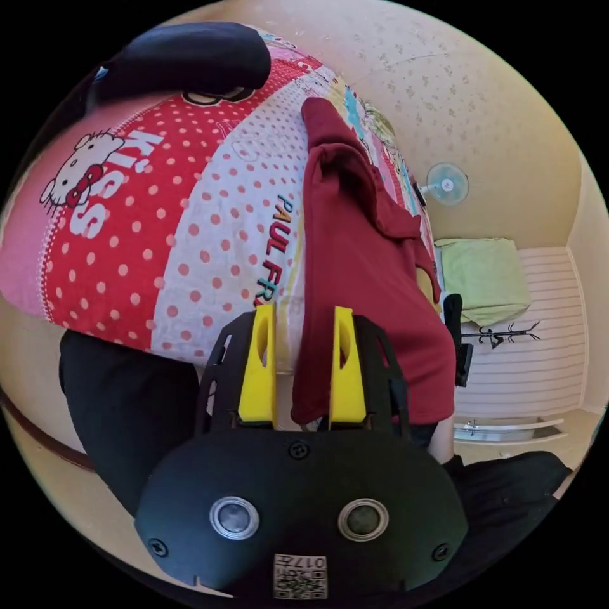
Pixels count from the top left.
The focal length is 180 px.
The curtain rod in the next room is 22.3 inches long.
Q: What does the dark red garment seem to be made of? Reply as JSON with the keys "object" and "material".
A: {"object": "dark red garment", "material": "fabric"}
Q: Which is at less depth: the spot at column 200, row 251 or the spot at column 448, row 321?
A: the spot at column 200, row 251
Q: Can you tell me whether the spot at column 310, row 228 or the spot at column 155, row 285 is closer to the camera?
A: the spot at column 155, row 285
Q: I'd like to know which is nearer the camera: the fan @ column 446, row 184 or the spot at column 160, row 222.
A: the spot at column 160, row 222
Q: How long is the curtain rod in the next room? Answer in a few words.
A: 22.3 inches
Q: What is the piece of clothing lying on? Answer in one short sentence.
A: The piece of clothing is lying on a colorful bedspread with cartoon prints.
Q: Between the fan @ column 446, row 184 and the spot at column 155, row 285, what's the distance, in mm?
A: 1835 millimeters
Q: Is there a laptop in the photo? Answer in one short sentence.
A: No, there is no laptop in the photo.
